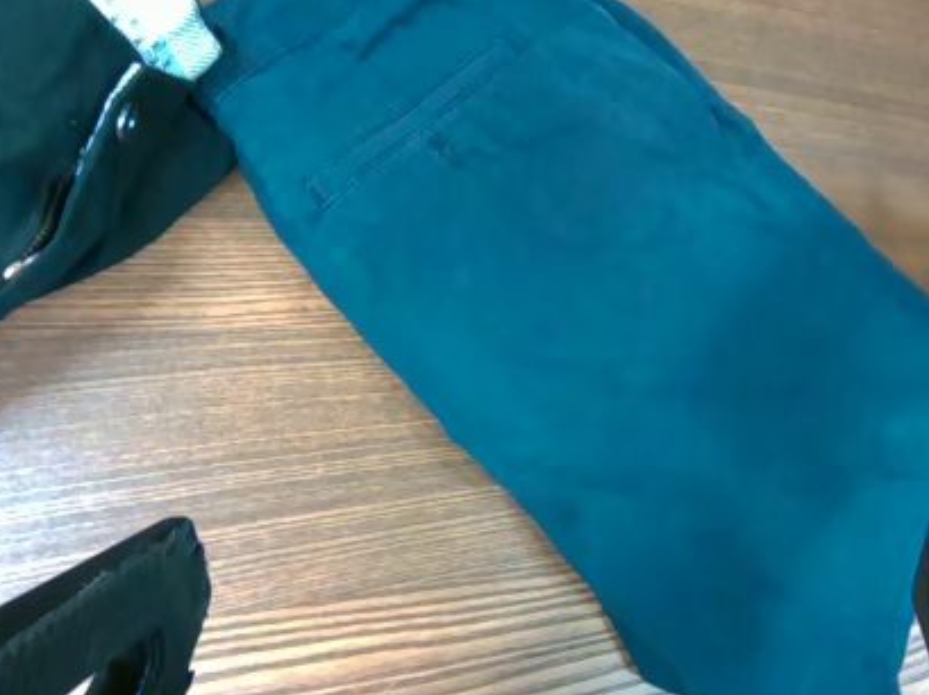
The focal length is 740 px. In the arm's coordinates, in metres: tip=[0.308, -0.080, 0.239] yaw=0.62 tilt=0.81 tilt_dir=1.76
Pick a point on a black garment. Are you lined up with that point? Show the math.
Black garment: at (32, 148)
Spot straight below the gripper: (327, 508)
Offset right in the picture ~ -0.108 m
Offset up in the picture ~ 0.112 m
Picture right, in the arm's axes = (cos(yaw), sin(yaw)) = (cos(0.62), sin(0.62)) = (0.814, 0.581)
Picture up, in the arm's axes = (-sin(yaw), cos(yaw)) = (-0.581, 0.814)
Move = offset right * picture right + offset up * picture up = -0.108 * (0.814, 0.581) + 0.112 * (-0.581, 0.814) = (-0.153, 0.028) m
Goal = tip + move = (0.308, -0.080) + (-0.153, 0.028) = (0.155, -0.052) m
Length of the move = sqrt((-0.153)**2 + 0.028**2) = 0.156 m
Lined up (within 0.02 m)? 0.156 >= 0.02, so no
